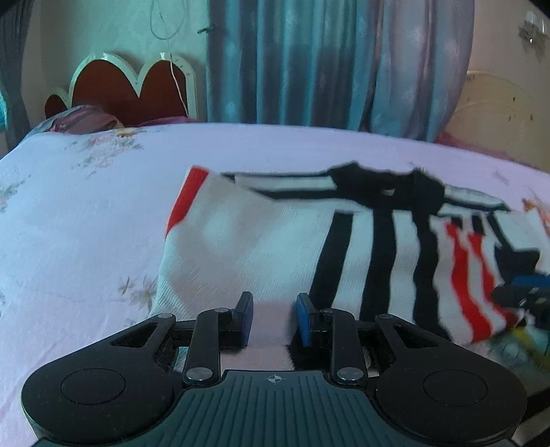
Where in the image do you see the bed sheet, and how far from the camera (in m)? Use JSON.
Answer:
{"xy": [86, 220], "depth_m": 0.203}

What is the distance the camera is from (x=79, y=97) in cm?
113.0

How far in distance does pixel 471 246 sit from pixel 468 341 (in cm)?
10.2

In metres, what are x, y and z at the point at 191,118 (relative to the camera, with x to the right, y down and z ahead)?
(-0.466, -0.658, 1.297)

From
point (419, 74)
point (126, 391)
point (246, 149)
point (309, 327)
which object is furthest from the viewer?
point (419, 74)

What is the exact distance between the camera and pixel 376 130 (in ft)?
3.94

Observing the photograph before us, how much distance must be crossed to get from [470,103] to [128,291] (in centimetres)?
176.4

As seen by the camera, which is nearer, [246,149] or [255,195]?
[255,195]

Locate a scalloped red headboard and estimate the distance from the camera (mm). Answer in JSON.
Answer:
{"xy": [131, 89], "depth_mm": 1161}

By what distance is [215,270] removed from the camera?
159mm

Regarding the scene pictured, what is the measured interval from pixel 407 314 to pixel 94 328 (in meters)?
0.20

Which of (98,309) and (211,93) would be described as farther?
(211,93)

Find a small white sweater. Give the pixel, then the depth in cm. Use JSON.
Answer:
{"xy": [261, 241], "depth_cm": 18.3}

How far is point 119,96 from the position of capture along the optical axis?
1.17 m

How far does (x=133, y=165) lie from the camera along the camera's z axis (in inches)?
11.40

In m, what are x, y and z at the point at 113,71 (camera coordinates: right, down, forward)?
(-0.968, -0.984, 1.074)

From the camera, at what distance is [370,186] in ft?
0.82

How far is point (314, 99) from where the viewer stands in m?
1.18

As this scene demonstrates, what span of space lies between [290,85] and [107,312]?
4.315 feet

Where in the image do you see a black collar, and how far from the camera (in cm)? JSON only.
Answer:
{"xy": [384, 187], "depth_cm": 24.9}

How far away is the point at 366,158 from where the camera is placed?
0.32m
